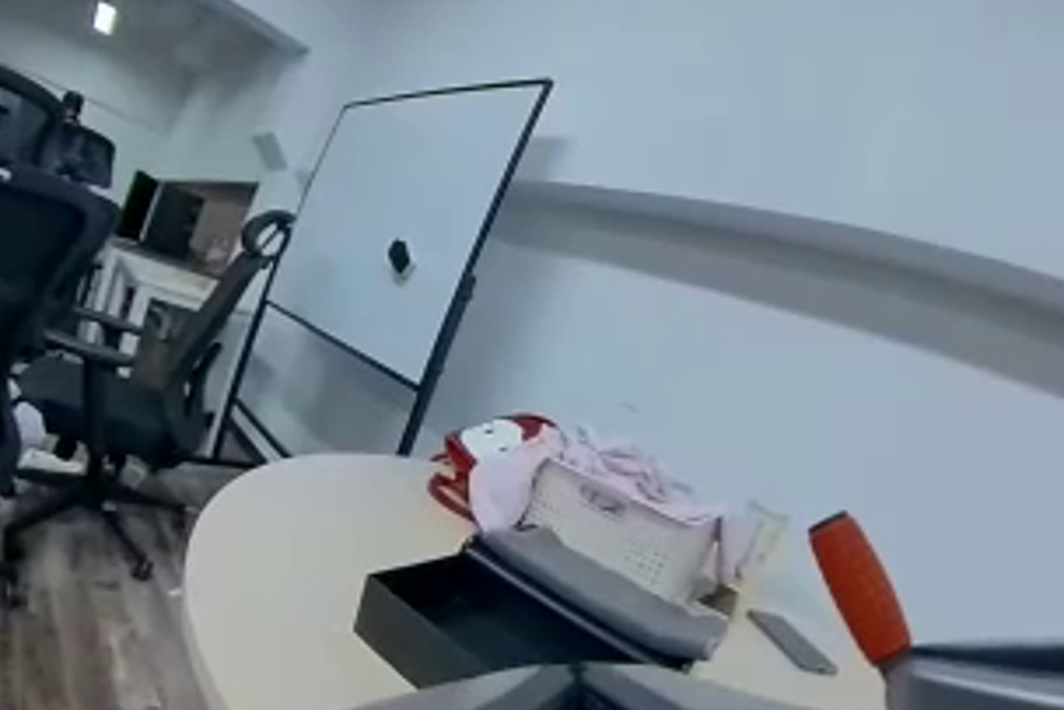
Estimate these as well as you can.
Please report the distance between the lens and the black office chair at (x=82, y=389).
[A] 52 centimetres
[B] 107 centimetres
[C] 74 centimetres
[B]
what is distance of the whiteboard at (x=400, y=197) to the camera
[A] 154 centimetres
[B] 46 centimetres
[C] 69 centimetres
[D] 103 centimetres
[A]
